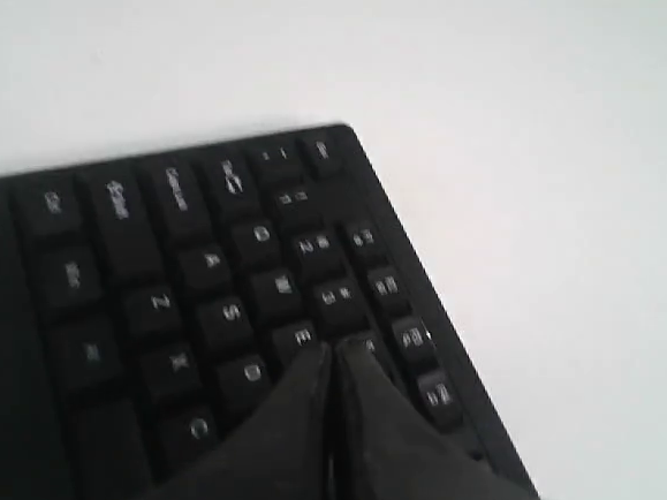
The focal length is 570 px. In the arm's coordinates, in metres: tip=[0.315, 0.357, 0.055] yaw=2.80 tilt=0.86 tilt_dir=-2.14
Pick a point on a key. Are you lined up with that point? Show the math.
Key: at (112, 456)
Going straight down, the gripper lands at: (267, 455)
Offset right in the image ≈ -0.045 m
Offset up in the image ≈ -0.004 m
Image right, in the arm's axes = (cos(yaw), sin(yaw)) = (cos(2.80), sin(2.80)) = (-0.942, 0.335)
Image up, in the arm's axes = (-sin(yaw), cos(yaw)) = (-0.335, -0.942)
Move = offset right × image right + offset up × image up = -0.045 × (-0.942, 0.335) + (-0.004) × (-0.335, -0.942) = (0.044, -0.011) m
New position = tip + move = (0.315, 0.357) + (0.044, -0.011) = (0.359, 0.346) m
Distance to move = √(0.044² + (-0.011)²) = 0.045 m
Lined up (within 0.02 m)? 0.045 ≥ 0.02, so no
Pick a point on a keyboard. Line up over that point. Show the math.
Keyboard: at (148, 292)
Going straight down, the gripper lands at: (267, 455)
Offset right in the image ≈ -0.043 m
Offset up in the image ≈ 0.042 m
Image right, in the arm's axes = (cos(yaw), sin(yaw)) = (cos(2.80), sin(2.80)) = (-0.942, 0.335)
Image up, in the arm's axes = (-sin(yaw), cos(yaw)) = (-0.335, -0.942)
Move = offset right × image right + offset up × image up = -0.043 × (-0.942, 0.335) + 0.042 × (-0.335, -0.942) = (0.026, -0.054) m
New position = tip + move = (0.315, 0.357) + (0.026, -0.054) = (0.341, 0.303) m
Distance to move = √(0.026² + (-0.054)²) = 0.060 m
Lined up already (within 0.02 m)? 0.060 ≥ 0.02, so no
